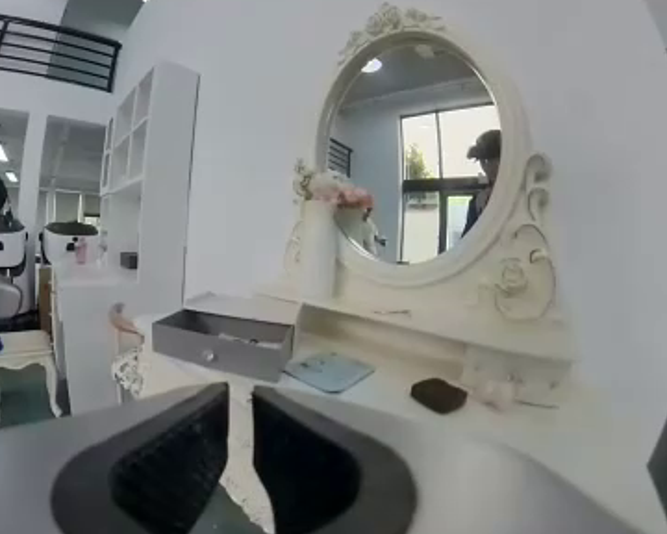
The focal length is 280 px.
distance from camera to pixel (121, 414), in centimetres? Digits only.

6.3

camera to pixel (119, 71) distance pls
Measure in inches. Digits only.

93.1

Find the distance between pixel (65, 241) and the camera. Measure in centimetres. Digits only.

163.1

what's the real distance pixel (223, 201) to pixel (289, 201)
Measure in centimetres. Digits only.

38.4

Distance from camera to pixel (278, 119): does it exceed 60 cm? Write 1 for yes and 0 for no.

1

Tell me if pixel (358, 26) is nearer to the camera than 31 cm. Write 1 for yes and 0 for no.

0

